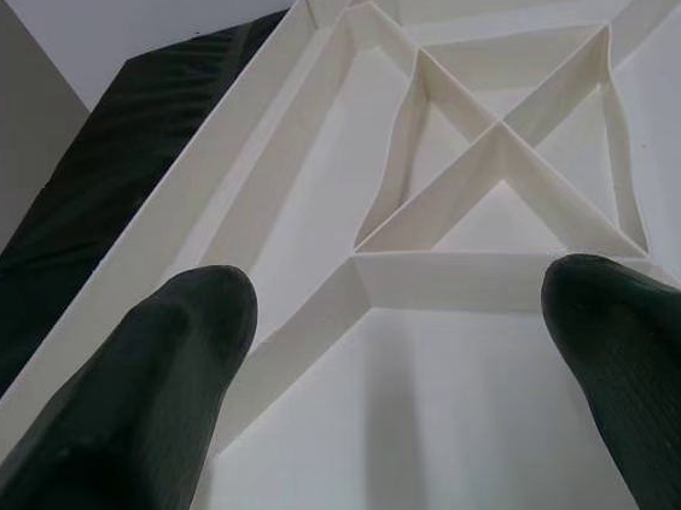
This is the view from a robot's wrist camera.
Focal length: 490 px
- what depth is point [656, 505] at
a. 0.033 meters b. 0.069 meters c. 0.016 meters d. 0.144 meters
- b
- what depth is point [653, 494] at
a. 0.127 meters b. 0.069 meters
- b
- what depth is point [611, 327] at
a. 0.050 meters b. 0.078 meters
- b
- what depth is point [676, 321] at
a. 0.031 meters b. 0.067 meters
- b
